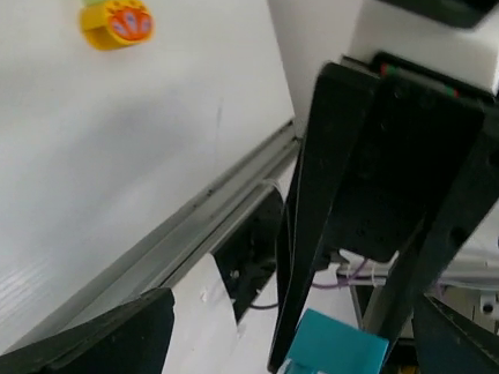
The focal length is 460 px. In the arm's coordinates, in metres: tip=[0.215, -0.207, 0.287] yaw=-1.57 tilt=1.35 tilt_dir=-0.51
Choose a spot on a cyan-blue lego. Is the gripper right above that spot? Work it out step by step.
Cyan-blue lego: pixel (335, 356)
Going straight down, the gripper lands: left of the image
Gap right in the image: about 0.020 m
Gap up in the image: about -0.019 m
Image right, in the arm's axes = (cos(yaw), sin(yaw)) = (cos(-1.57), sin(-1.57)) = (0.001, -1.000)
Image up, in the arm's axes = (-sin(yaw), cos(yaw)) = (1.000, 0.001)
Move = gap right * image right + gap up * image up = 0.020 * (0.001, -1.000) + (-0.019) * (1.000, 0.001) = (-0.019, -0.020) m
Target = tip + move = (0.215, -0.207) + (-0.019, -0.020) = (0.196, -0.227) m
Length of the move = sqrt((-0.019)^2 + (-0.020)^2) = 0.028 m
Lined up (within 0.02 m)? 0.028 >= 0.02, so no
